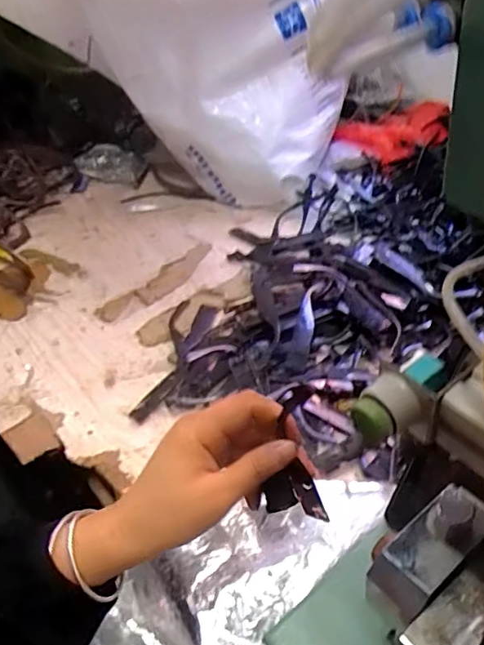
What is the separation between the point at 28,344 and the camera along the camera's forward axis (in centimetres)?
70.6

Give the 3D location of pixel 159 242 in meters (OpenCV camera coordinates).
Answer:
(-0.108, -0.109, 0.860)

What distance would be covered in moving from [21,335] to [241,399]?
446mm

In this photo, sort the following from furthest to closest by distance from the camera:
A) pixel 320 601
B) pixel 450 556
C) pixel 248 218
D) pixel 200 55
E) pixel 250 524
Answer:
pixel 248 218, pixel 200 55, pixel 250 524, pixel 320 601, pixel 450 556

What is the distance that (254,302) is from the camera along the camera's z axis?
28.09 inches

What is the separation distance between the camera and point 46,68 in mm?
1099

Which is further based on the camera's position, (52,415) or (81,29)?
(81,29)

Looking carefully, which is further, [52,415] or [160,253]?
[160,253]

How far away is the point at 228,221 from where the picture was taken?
87.5 cm

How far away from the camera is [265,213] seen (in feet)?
2.862

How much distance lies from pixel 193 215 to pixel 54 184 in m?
0.244

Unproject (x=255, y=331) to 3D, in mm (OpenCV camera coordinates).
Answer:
(24, 15, 642)

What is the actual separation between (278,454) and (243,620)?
15.7 centimetres

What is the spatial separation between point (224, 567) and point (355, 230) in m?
0.523

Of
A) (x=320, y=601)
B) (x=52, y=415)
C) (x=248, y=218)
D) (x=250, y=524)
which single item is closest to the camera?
(x=320, y=601)

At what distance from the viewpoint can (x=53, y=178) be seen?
99.6 centimetres

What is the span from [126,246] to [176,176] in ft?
0.611

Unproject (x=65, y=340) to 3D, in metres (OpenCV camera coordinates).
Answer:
(-0.201, 0.030, 0.710)

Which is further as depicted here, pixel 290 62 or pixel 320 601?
pixel 290 62

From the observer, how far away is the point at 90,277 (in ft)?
2.656

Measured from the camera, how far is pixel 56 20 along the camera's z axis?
2.676 feet

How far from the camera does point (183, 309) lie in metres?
0.727

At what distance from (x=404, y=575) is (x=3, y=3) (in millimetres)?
838
